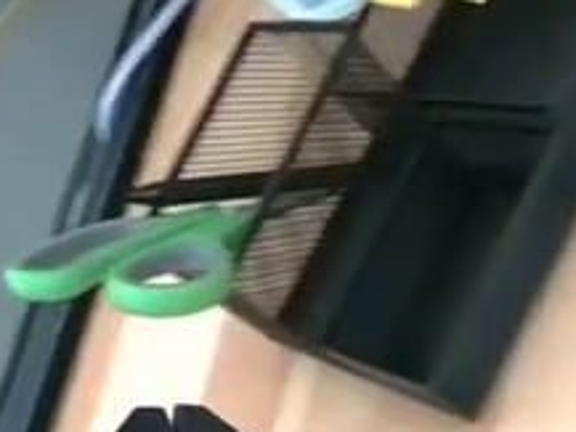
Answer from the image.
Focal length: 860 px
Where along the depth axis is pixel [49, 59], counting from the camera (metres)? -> approx. 2.466 m
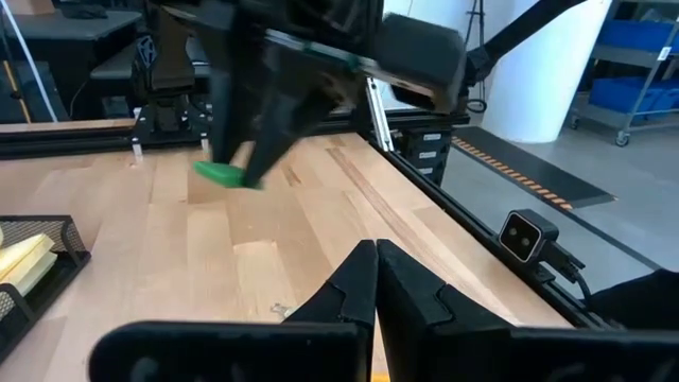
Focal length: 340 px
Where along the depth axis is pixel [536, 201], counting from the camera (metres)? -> approx. 2.142 m
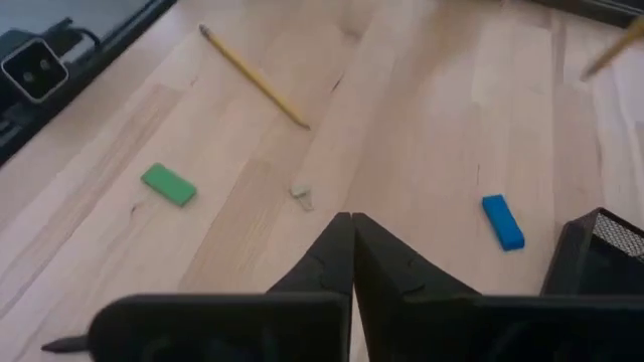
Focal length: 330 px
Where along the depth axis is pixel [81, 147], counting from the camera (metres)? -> approx. 0.293 m
